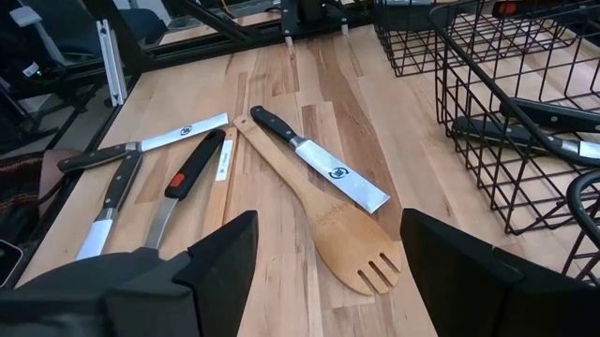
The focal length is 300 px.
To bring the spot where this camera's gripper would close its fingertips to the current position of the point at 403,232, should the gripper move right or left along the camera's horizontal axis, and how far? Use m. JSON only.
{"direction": "right", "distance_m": 0.023}

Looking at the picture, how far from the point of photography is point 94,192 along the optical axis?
0.39 meters

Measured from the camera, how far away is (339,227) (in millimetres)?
285

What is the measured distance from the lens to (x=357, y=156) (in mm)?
349

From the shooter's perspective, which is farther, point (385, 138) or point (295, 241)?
point (385, 138)

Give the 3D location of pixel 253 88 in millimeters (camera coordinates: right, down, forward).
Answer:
(-85, -131, 493)

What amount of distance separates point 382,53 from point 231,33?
288mm

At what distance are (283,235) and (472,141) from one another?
228 mm

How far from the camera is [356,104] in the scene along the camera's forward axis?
415 millimetres

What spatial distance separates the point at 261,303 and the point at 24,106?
306.0 cm

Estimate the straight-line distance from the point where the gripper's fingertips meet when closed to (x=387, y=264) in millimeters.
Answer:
173

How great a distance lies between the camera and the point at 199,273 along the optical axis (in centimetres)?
6.2

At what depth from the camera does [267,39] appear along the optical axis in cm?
58.6

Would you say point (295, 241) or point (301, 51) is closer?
point (295, 241)

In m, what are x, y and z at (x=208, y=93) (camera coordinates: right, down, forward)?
(-0.164, -0.128, 0.510)

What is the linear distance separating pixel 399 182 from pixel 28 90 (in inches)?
29.59

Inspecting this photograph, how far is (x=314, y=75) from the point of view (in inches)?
19.15

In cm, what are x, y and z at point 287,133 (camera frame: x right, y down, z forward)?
(-2.3, -4.4, 37.6)

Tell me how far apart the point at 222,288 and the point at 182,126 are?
16.85 inches

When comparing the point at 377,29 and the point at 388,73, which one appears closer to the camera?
the point at 388,73

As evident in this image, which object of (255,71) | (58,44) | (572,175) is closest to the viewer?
(572,175)

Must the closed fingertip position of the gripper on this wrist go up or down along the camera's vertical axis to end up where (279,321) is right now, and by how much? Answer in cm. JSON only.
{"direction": "down", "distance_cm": 10.4}

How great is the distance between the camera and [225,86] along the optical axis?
0.51 metres

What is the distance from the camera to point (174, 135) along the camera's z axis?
1.405 feet

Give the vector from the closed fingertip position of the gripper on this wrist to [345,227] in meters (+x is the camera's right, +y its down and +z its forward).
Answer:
(0.026, 0.036, 0.176)

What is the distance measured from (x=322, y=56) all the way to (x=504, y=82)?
27.9cm

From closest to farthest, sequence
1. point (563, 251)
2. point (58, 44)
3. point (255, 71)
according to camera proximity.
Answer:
1. point (563, 251)
2. point (255, 71)
3. point (58, 44)
